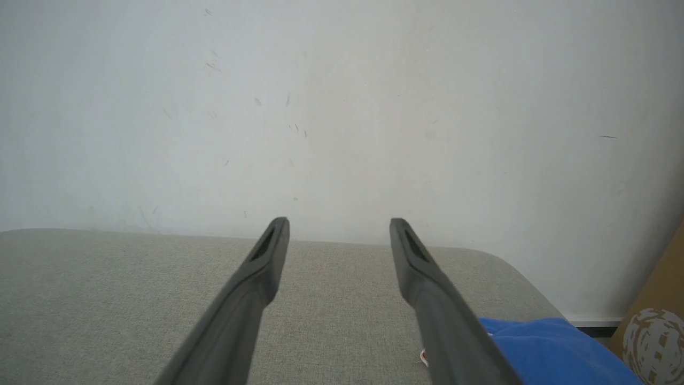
distance from camera to the spot at pixel 622,258?
=> 63.7 centimetres
Compute the norm of the vector from the spot at pixel 284,86 to the spot at pixel 323,96.
=> 8.1 centimetres
How far is the spot at pixel 529,118 from where the picture was taken?
=> 53.4 centimetres
How far away from the viewer does the spot at pixel 323,252 sit?
=> 46.5 centimetres
